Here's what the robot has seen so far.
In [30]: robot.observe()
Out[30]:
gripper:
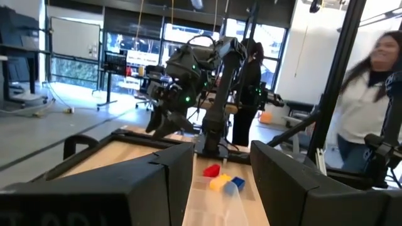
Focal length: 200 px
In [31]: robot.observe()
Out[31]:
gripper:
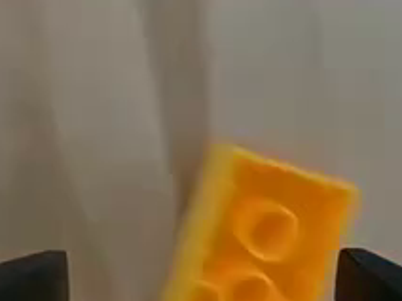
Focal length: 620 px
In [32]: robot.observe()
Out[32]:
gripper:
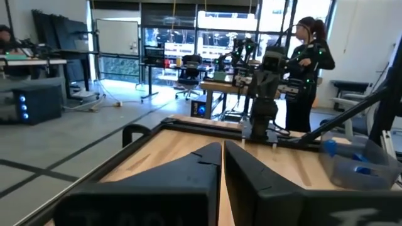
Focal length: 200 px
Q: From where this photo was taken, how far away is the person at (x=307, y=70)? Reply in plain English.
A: The person at (x=307, y=70) has a depth from the camera of 1.92 metres.
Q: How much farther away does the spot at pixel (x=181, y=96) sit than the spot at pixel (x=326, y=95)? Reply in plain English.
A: From the camera, the spot at pixel (x=181, y=96) is more distant than the spot at pixel (x=326, y=95) by 0.66 metres.
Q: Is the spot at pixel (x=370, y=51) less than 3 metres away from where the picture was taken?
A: No.
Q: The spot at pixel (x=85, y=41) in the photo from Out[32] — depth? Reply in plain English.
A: Seen from the camera, the spot at pixel (x=85, y=41) in the photo from Out[32] lies at a depth of 4.32 metres.
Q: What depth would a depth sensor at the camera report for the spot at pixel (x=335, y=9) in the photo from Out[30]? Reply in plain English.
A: The distance from the camera to the spot at pixel (x=335, y=9) in the photo from Out[30] is 3.95 metres.
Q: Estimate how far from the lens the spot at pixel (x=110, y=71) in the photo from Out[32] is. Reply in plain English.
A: Looking through the camera, the spot at pixel (x=110, y=71) in the photo from Out[32] is about 4.76 metres away.
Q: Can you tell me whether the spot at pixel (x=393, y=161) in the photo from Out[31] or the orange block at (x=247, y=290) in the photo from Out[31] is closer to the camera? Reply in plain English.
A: Of the spot at pixel (x=393, y=161) in the photo from Out[31] and the orange block at (x=247, y=290) in the photo from Out[31], the camera is closer to the orange block at (x=247, y=290) in the photo from Out[31].
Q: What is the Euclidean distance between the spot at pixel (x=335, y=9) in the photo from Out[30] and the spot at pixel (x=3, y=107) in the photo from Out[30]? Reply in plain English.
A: Going straight from the spot at pixel (x=335, y=9) in the photo from Out[30] to the spot at pixel (x=3, y=107) in the photo from Out[30] covers 6.07 metres.
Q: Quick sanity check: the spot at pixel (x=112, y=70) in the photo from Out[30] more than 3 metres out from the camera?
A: Yes.
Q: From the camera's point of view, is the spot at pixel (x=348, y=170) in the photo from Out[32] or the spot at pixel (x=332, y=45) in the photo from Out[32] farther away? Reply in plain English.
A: Of the spot at pixel (x=332, y=45) in the photo from Out[32] and the spot at pixel (x=348, y=170) in the photo from Out[32], the camera is farther from the spot at pixel (x=332, y=45) in the photo from Out[32].
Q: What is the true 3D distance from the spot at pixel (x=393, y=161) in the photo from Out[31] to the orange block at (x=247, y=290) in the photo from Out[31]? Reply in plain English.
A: Measured point to point, the spot at pixel (x=393, y=161) in the photo from Out[31] and the orange block at (x=247, y=290) in the photo from Out[31] are 0.06 metres apart.
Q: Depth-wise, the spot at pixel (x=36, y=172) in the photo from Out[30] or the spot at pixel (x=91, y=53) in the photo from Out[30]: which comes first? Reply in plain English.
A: For the spot at pixel (x=36, y=172) in the photo from Out[30] versus the spot at pixel (x=91, y=53) in the photo from Out[30], closer to the camera is the spot at pixel (x=36, y=172) in the photo from Out[30].
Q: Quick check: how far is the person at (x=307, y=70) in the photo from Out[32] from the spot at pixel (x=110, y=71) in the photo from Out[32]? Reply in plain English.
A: The segment joining the person at (x=307, y=70) in the photo from Out[32] and the spot at pixel (x=110, y=71) in the photo from Out[32] has a length of 4.29 metres.
